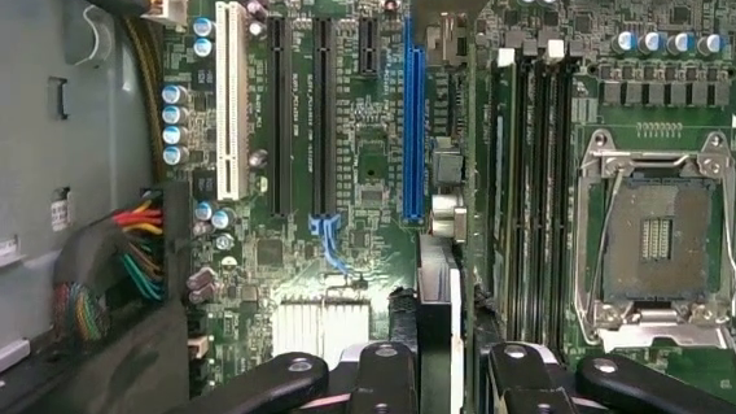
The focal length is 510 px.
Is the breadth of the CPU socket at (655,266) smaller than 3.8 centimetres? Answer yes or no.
No.

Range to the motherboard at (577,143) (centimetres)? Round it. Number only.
24

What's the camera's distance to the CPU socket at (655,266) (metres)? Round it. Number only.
0.24

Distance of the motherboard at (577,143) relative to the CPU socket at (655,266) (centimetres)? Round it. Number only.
7

